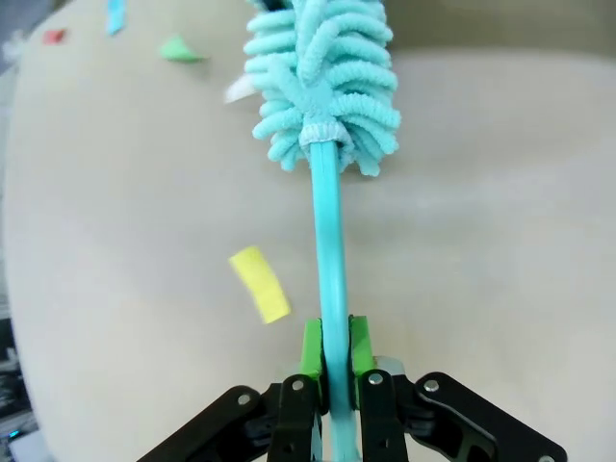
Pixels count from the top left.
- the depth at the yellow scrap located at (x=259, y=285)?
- around 23.0 cm
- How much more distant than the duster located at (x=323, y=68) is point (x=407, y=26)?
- around 8.6 cm
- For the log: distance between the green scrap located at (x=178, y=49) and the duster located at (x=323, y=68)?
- around 18.6 cm
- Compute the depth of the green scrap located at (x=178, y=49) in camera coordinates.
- around 24.0 cm
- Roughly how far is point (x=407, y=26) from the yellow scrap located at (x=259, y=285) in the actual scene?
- around 20.6 cm
